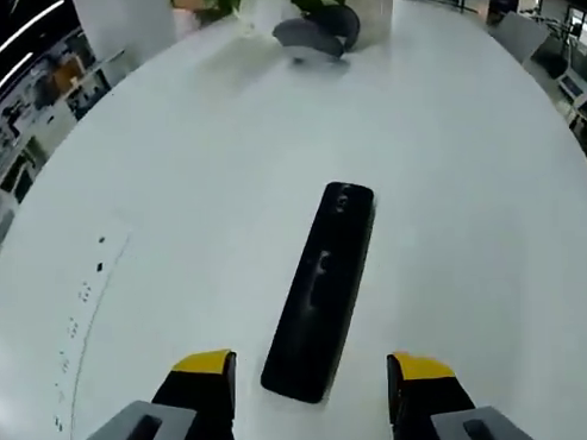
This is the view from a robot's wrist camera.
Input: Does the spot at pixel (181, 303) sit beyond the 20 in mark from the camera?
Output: No.
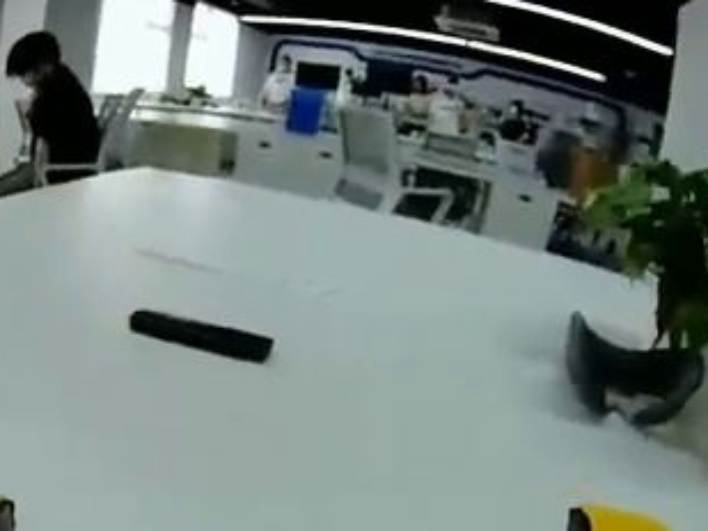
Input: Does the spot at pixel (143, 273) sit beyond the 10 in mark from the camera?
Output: Yes.
